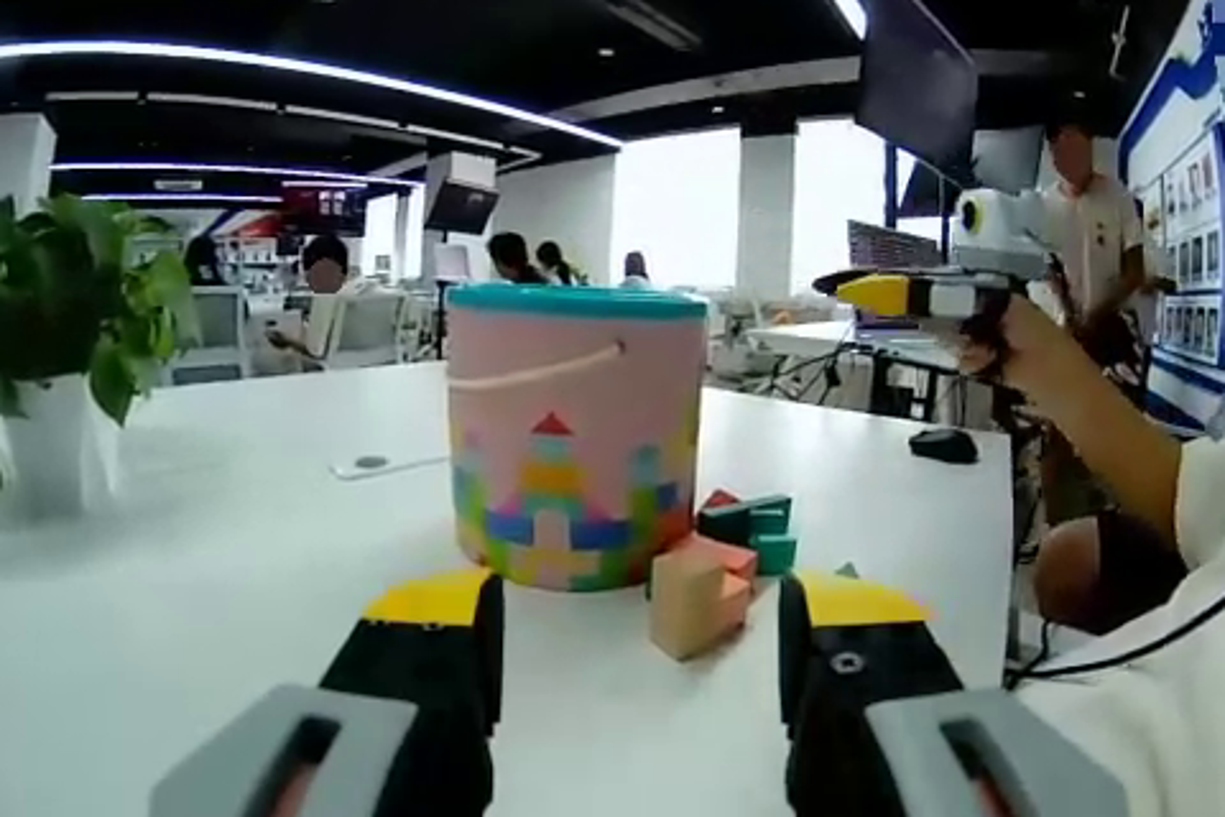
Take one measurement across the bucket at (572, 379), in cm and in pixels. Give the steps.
Actual span ≈ 17.0 cm
Edge pixels: (452, 433), (694, 444)
Span in pixels = √((694 − 452)² + (444 − 433)²) = 242 px
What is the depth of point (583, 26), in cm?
358.9
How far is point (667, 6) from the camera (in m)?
3.241
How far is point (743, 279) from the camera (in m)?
5.047
